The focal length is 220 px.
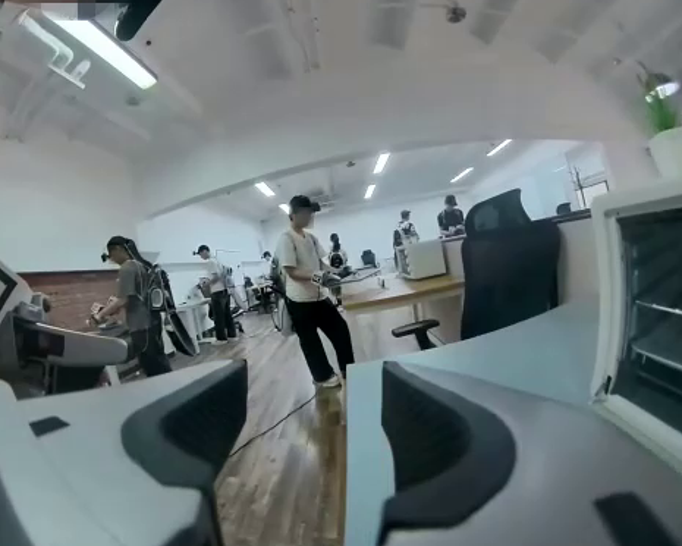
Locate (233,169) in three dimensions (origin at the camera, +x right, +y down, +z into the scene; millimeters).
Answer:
(-1303, -1278, 2359)

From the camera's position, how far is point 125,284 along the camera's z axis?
1.273 m

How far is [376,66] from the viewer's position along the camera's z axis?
6.891 feet

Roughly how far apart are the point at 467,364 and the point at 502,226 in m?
0.681

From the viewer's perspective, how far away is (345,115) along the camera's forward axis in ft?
7.349

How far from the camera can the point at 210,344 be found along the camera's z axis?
309.7 centimetres

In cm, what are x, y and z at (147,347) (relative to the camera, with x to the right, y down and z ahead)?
(-149.8, 61.7, 132.4)

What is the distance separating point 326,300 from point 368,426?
4.699 feet

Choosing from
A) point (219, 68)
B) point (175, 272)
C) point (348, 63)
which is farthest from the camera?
point (175, 272)

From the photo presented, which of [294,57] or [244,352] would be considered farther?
[244,352]

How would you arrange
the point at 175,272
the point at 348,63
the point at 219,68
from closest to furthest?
the point at 219,68 < the point at 348,63 < the point at 175,272

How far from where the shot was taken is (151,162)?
2.327 meters

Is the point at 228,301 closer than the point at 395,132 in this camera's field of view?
No

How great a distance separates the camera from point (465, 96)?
216.2cm

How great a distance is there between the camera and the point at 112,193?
193.6cm

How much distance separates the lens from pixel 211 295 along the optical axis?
126.44 inches

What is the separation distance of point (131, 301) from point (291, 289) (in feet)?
4.280

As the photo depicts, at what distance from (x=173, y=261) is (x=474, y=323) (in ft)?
12.613

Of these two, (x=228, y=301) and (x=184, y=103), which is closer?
(x=184, y=103)

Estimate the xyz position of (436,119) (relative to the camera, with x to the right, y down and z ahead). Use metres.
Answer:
(1.189, -1.800, 2.241)

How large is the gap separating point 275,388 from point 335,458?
3.145 feet

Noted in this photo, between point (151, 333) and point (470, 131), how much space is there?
3.940m

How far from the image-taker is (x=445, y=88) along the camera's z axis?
2.147 meters
